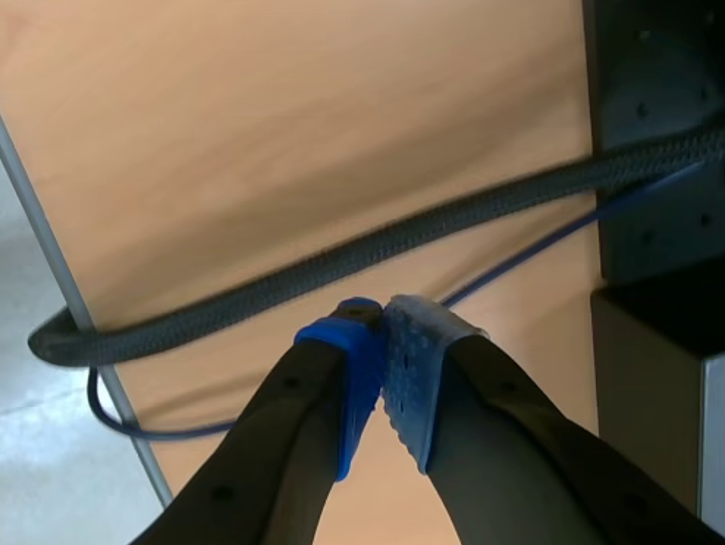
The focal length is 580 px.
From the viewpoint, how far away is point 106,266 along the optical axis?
240 millimetres

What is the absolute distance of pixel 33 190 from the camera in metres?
0.225

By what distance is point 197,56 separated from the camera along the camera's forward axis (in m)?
0.224

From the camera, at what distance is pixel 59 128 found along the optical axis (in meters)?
0.220

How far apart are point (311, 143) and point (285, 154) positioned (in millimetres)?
12

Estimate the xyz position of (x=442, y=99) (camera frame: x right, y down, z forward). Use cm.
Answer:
(3.4, -7.3, 25.0)

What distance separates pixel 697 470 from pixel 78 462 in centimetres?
109.1

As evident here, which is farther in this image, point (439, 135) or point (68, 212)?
point (439, 135)

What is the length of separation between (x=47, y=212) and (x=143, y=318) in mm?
59

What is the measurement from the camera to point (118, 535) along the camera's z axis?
111.4cm

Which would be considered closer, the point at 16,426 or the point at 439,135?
the point at 439,135

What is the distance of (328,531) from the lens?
30.9cm

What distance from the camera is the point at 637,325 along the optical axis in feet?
0.847

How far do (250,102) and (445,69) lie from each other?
3.24 inches

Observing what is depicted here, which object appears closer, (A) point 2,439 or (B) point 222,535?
(B) point 222,535

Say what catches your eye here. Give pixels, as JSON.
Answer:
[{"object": "thick black cable", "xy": [414, 238]}]

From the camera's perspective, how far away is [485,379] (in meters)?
0.095

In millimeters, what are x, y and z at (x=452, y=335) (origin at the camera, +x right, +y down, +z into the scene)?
(17, 12, 108)
